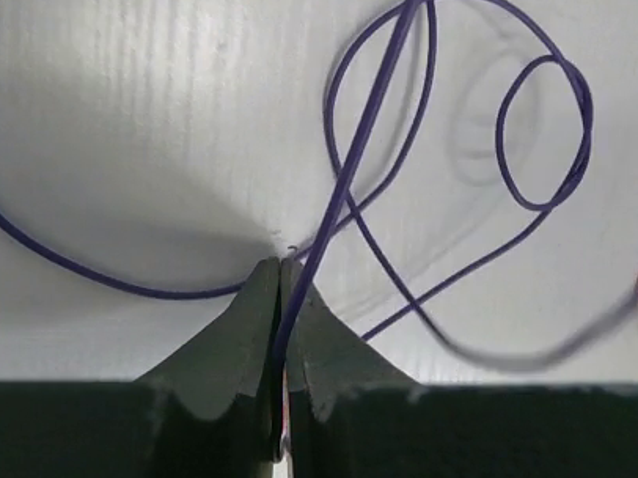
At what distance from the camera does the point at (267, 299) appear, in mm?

116 mm

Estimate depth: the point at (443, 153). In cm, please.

16.9 cm

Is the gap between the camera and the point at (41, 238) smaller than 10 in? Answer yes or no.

Yes

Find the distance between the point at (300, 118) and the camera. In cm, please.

14.4 cm

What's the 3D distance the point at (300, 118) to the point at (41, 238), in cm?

6.3 cm

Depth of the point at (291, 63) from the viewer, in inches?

5.4 in

